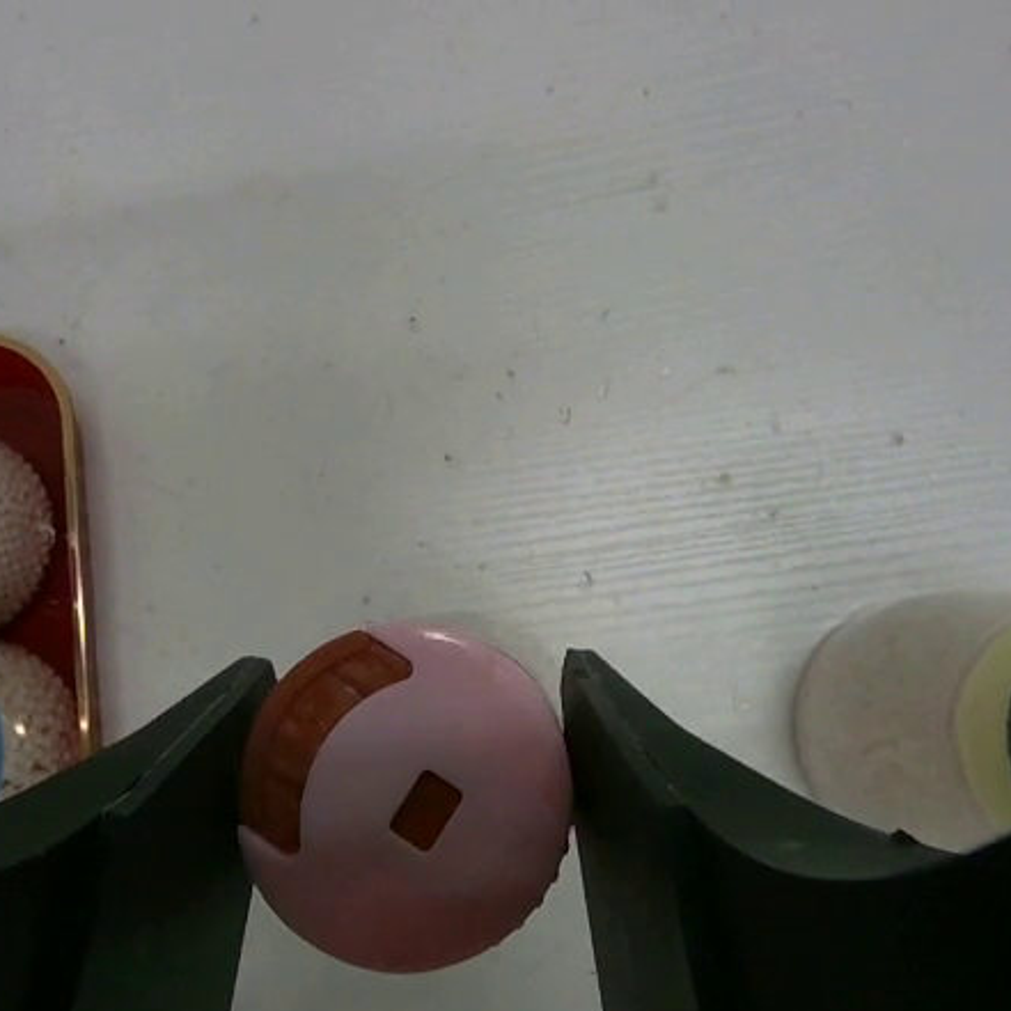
Q: How far should the jaws open to grab the pink-capped jar located at (406, 796) in centimetres?
A: 4.3 centimetres
Q: distance camera the cream-ended jar located at (959, 723)
Answer in centimetres.
A: 14.7 centimetres
Q: distance the cream-ended jar located at (959, 723) and the pink-capped jar located at (406, 796)
Answer in centimetres.
A: 9.5 centimetres
